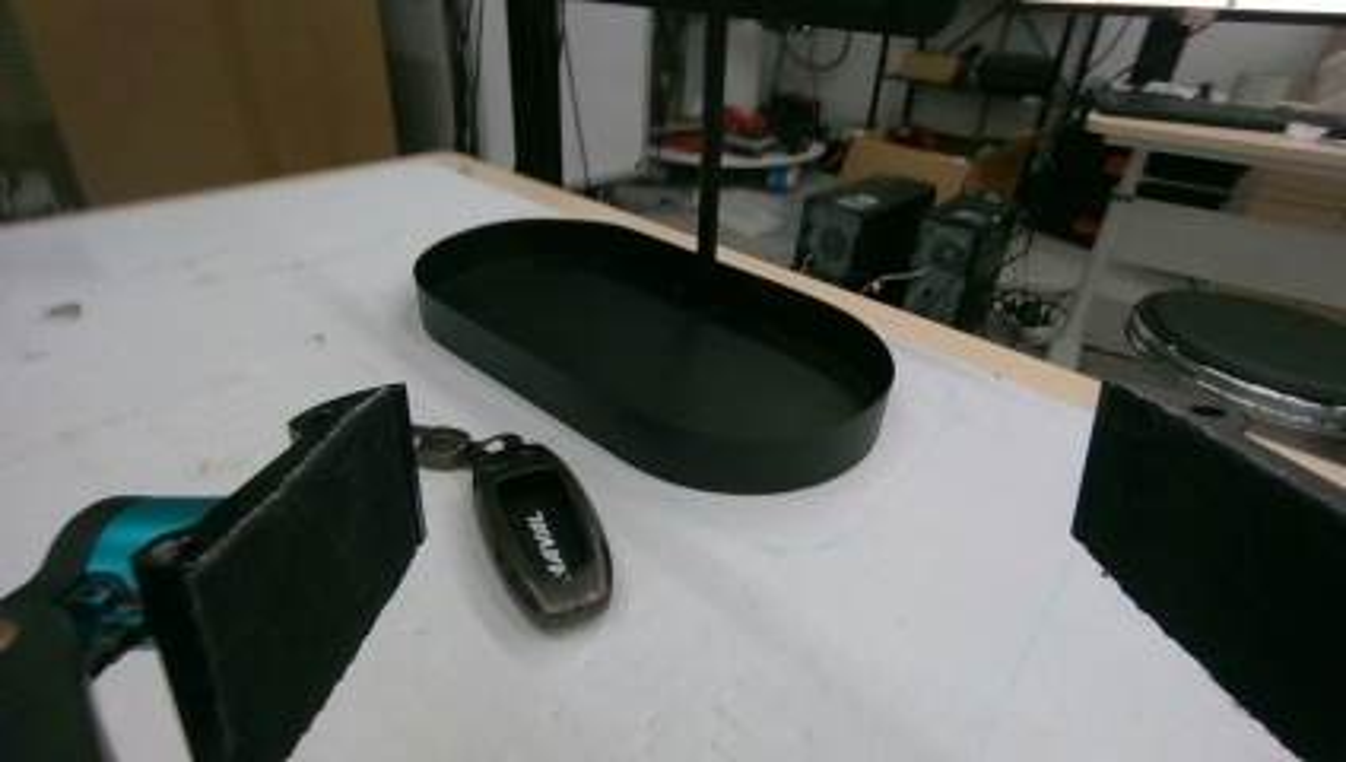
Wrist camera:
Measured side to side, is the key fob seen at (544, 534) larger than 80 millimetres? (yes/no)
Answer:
No.
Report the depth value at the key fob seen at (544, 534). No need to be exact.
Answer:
The camera's distance to the key fob seen at (544, 534) comes out to 247 millimetres.
